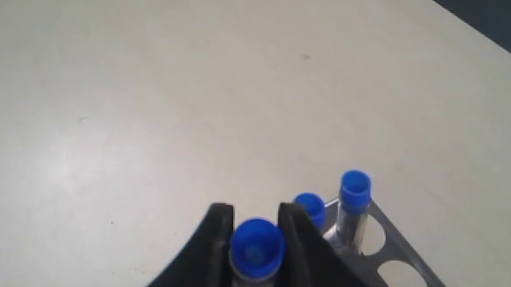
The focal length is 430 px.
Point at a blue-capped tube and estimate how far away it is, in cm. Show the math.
Location: (256, 242)
Endpoints: (231, 265), (278, 270)
Apparent size = √((278 − 231)² + (270 − 265)²) = 47 px
Physical size ≈ 1.0 cm
Depth = focal length × physical size ÷ apparent size = 430 × 1.0 ÷ 47 = 9.1 cm
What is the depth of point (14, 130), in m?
0.322
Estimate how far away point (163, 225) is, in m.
0.281
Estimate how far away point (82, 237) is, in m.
0.271
